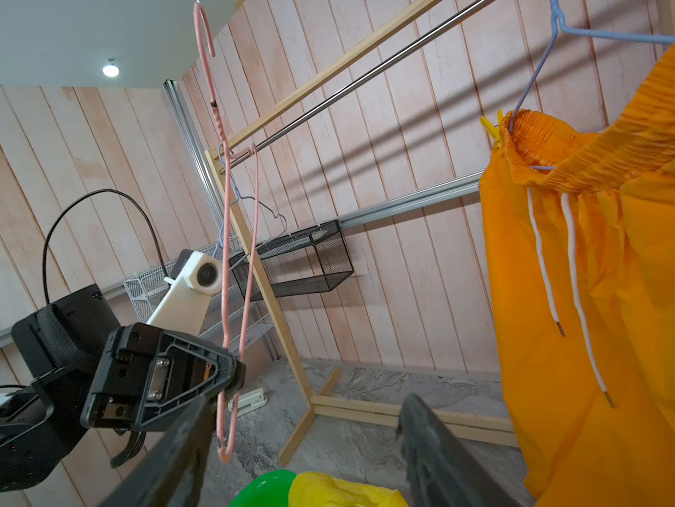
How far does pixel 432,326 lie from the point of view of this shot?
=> Approximately 69 centimetres.
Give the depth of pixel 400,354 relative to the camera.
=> Approximately 76 centimetres.
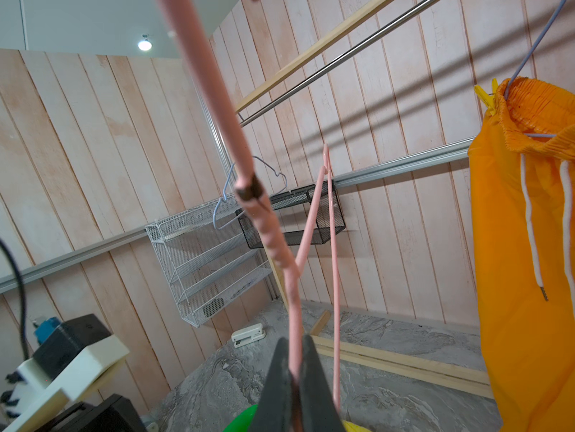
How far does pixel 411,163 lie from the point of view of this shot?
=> Approximately 52 centimetres.
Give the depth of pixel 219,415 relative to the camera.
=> Approximately 57 centimetres.
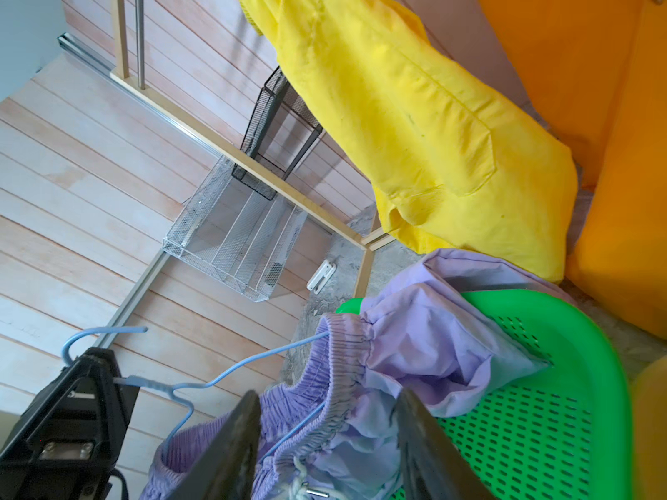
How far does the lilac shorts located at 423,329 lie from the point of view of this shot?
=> Approximately 25 centimetres.
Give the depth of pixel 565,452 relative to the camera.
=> Approximately 24 centimetres.
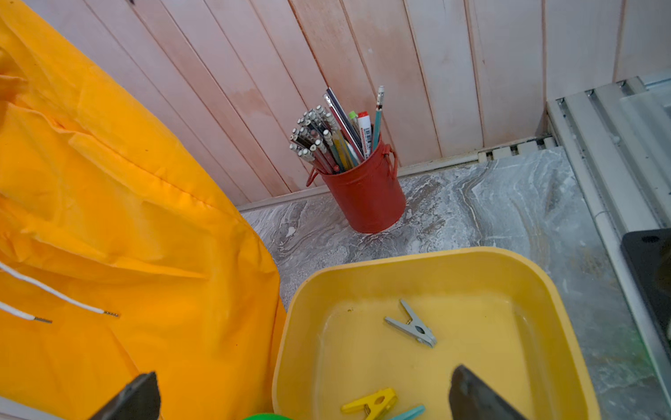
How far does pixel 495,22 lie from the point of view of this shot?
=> Approximately 40 centimetres.
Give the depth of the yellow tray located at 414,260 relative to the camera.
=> Approximately 32 centimetres.
